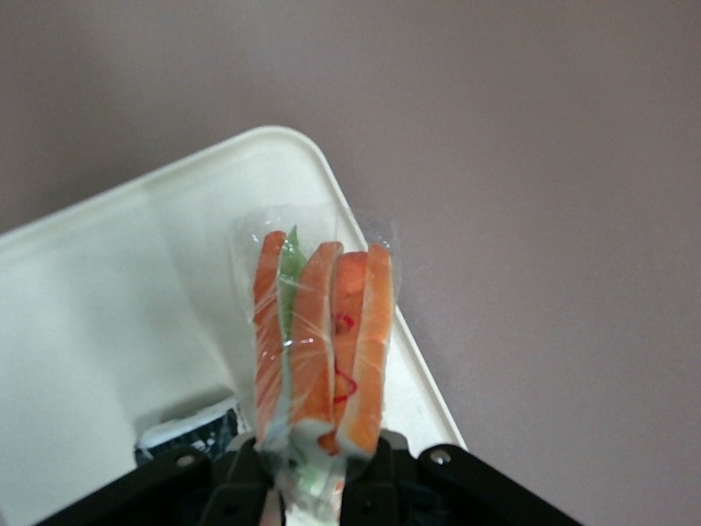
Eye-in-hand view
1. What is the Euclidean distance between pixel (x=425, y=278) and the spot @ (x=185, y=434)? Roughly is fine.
17 cm
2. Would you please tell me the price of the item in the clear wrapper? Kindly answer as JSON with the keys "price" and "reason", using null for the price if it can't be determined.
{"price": null, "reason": "The photo doesn't show a price for the wrapped item, so I can't tell."}
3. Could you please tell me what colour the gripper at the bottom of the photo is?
Black
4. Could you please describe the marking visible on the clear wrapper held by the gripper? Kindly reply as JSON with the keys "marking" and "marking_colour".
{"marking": "curved, squiggly lines", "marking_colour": "red"}
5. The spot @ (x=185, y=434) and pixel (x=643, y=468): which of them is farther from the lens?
pixel (x=643, y=468)
